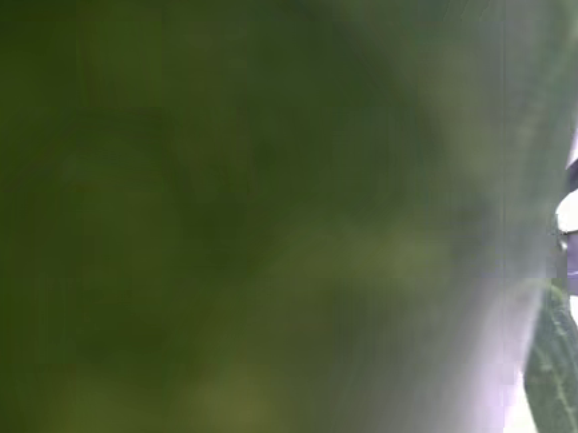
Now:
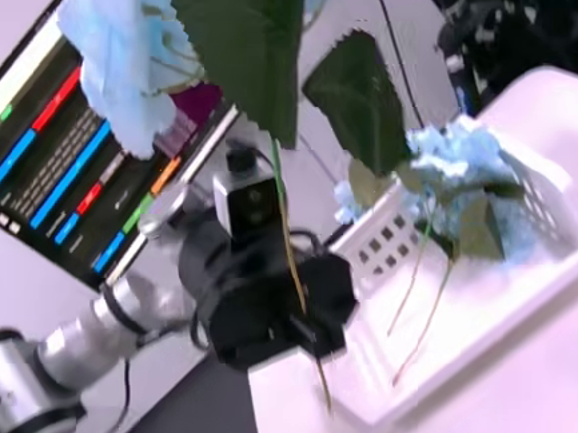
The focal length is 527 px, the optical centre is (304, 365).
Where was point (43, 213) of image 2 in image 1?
out of view
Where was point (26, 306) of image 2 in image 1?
out of view
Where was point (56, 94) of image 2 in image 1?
out of view
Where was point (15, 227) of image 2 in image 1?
out of view
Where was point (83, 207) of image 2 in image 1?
out of view
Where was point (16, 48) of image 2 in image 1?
out of view
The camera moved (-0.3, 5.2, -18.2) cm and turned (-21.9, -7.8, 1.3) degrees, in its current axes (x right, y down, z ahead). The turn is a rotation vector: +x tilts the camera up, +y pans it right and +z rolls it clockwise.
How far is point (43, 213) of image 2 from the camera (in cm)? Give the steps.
Same point in image 1: out of view, so can't triangulate
Estimated depth ~ 170.3 cm
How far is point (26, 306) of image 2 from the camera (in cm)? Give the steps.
Same point in image 1: out of view, so can't triangulate
Estimated depth ~ 230.6 cm
